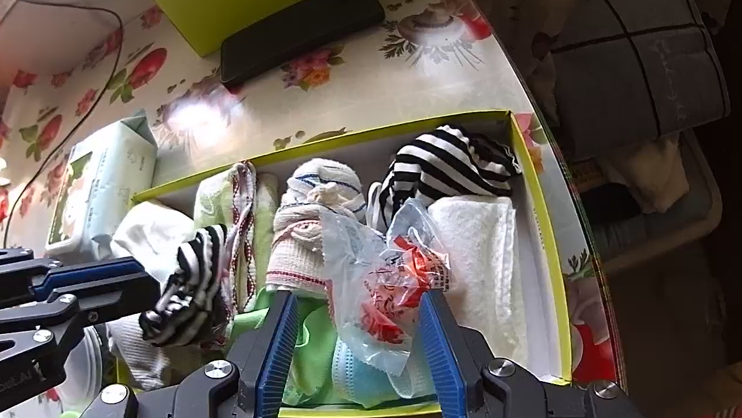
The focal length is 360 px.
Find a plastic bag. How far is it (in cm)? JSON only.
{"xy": [378, 277], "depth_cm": 15.4}
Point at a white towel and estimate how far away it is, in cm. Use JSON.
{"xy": [475, 227], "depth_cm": 17.8}
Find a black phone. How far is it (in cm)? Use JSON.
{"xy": [322, 18], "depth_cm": 30.1}
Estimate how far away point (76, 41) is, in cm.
43.4
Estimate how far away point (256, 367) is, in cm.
8.1
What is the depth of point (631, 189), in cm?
42.6
